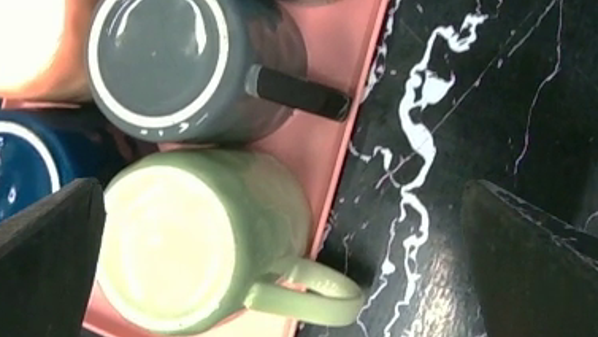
**If the box drawn around the light green mug at <205, 237> is expanded until it covers the navy mug at <18, 156> too, which vertical edge of the box stays where it was, the right or left one?**
Right

**Which way would a fan aimed from the light green mug at <205, 237> at the navy mug at <18, 156> push the air, left or right as seen by the camera?**
Left

